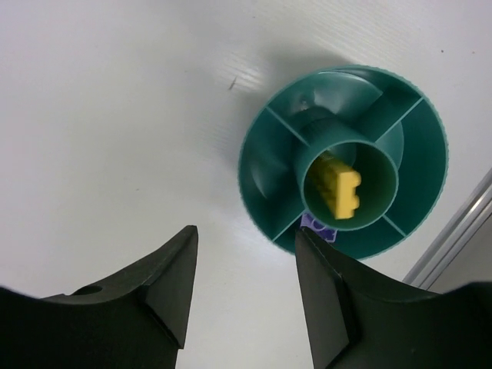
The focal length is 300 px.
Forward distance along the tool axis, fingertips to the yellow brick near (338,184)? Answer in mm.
Roughly 46mm ahead of the tips.
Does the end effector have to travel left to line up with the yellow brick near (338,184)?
no
